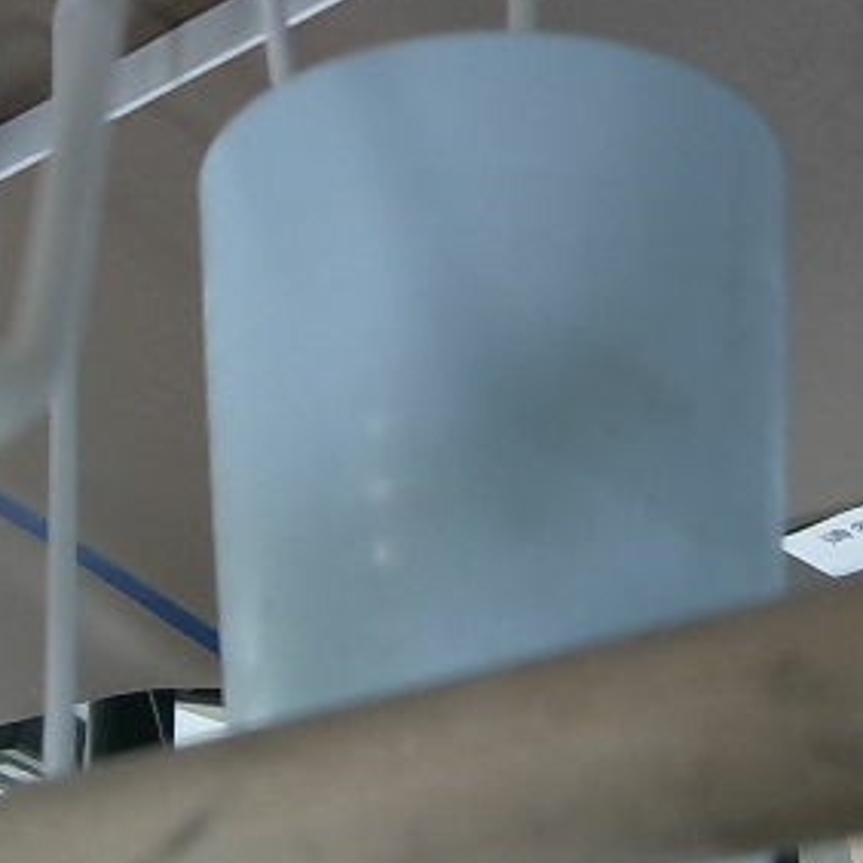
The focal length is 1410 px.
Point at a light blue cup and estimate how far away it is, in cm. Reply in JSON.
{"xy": [491, 252], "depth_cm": 13.6}
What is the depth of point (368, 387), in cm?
13.7
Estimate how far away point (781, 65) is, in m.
0.276
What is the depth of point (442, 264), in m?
0.136
